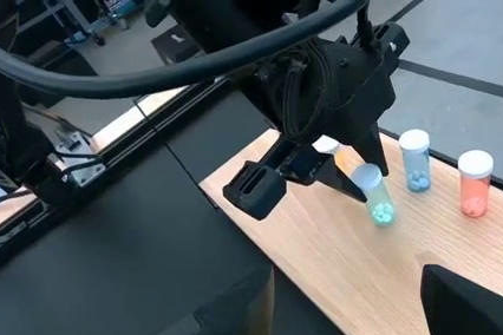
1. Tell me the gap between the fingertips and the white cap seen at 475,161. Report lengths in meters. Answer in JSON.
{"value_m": 0.244}
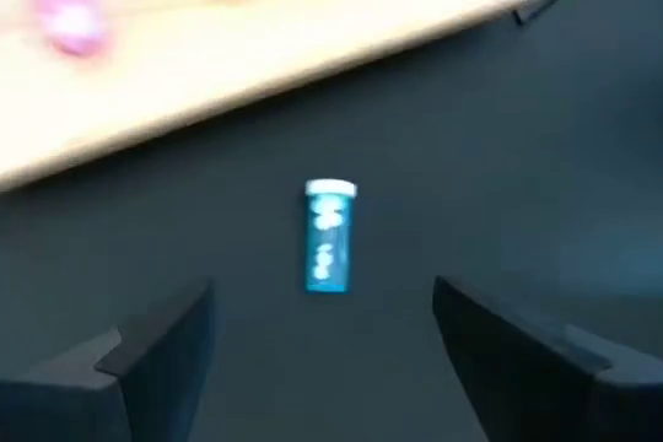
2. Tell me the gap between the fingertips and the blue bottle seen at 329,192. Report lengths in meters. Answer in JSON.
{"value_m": 0.141}
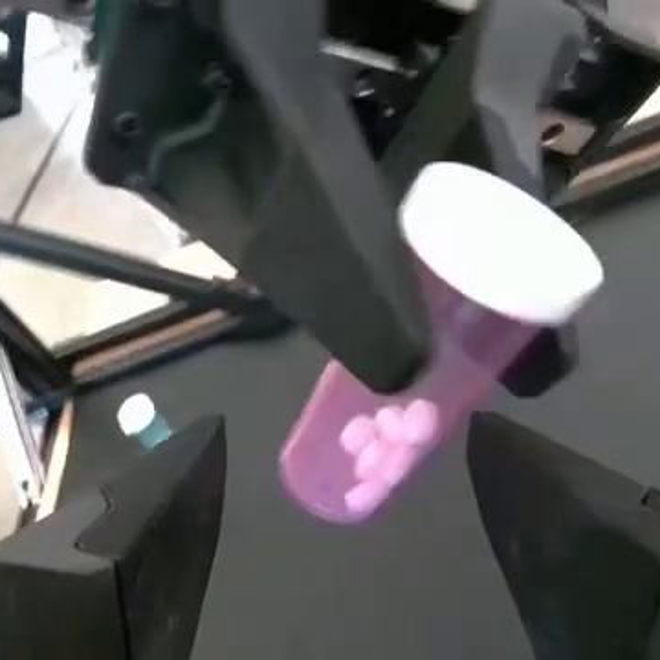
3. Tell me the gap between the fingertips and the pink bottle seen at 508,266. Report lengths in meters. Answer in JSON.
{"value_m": 0.047}
